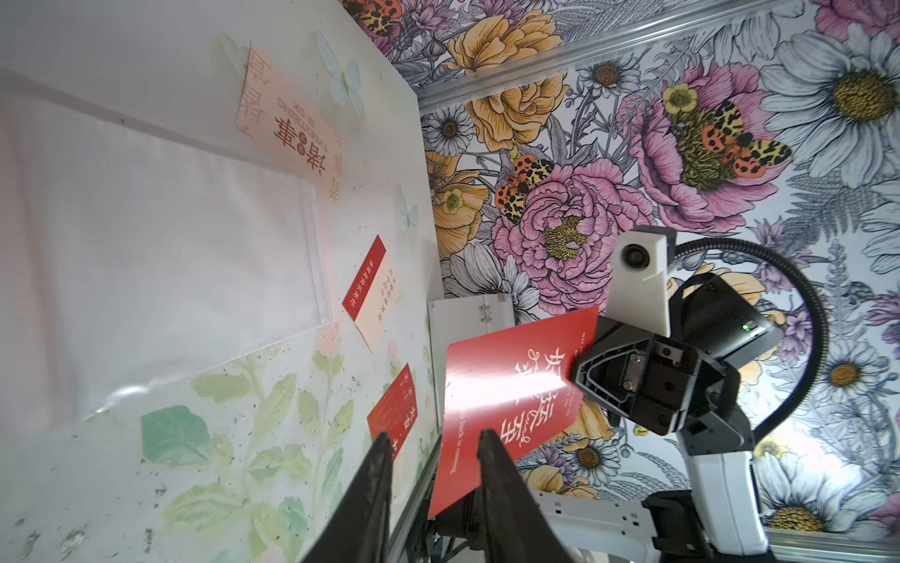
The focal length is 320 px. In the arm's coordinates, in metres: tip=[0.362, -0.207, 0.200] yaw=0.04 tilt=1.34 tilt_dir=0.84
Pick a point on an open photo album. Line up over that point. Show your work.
Open photo album: pixel (171, 254)
Spot straight below the gripper: (71, 424)
Gap right in the picture ≈ 0.022 m
Gap up in the picture ≈ 0.090 m
Picture right, in the arm's axes = (cos(yaw), sin(yaw)) = (cos(0.04), sin(0.04)) = (0.999, 0.040)
Picture up, in the arm's axes = (-sin(yaw), cos(yaw)) = (-0.040, 0.999)
Move = gap right × picture right + gap up × picture up = 0.022 × (0.999, 0.040) + 0.090 × (-0.040, 0.999) = (0.018, 0.091) m
Goal = tip + move = (0.362, -0.207) + (0.018, 0.091) = (0.380, -0.116) m
Length of the move = √(0.018² + 0.091²) = 0.093 m
Lined up before moving (within 0.02 m)? 0.093 ≥ 0.02, so no
